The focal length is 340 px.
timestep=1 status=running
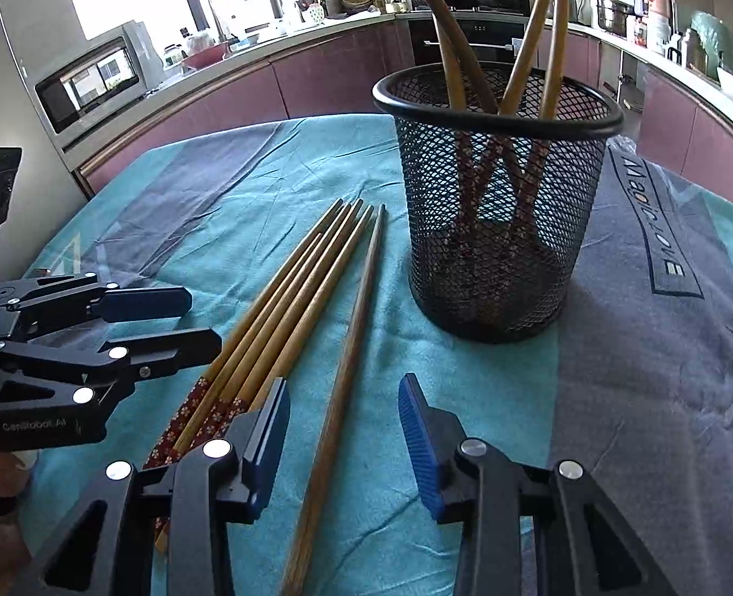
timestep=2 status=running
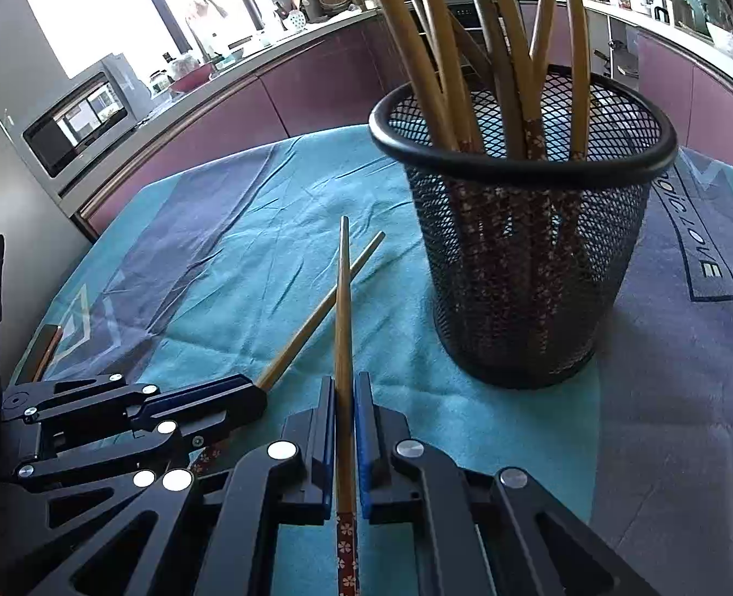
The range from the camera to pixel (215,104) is 749 mm.
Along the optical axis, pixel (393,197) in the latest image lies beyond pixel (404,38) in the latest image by 140 mm.
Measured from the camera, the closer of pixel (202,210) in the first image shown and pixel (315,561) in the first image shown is pixel (315,561) in the first image shown.
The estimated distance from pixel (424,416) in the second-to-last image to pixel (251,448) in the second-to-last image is 49 mm.
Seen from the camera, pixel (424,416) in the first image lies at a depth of 91 mm.
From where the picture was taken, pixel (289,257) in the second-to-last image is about 186 mm away.
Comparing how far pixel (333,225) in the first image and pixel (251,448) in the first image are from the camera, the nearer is pixel (251,448) in the first image.
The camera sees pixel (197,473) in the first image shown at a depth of 62 mm.
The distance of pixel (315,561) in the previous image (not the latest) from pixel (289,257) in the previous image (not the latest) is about 152 mm.
